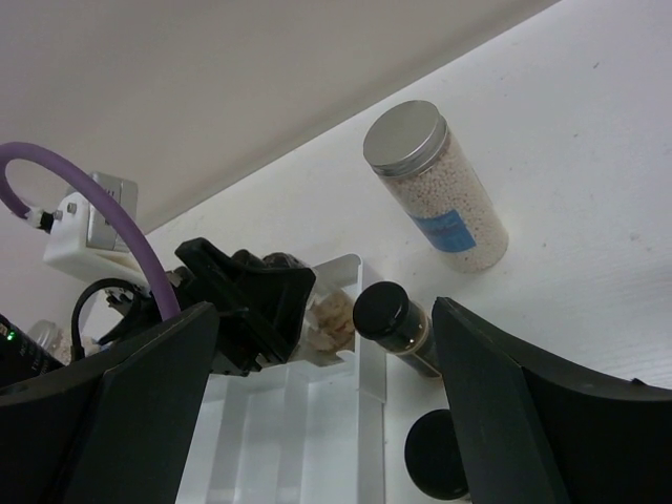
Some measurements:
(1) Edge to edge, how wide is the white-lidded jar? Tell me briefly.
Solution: Around 56 millimetres, I'd say.
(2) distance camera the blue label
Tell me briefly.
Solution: Maybe 314 millimetres.
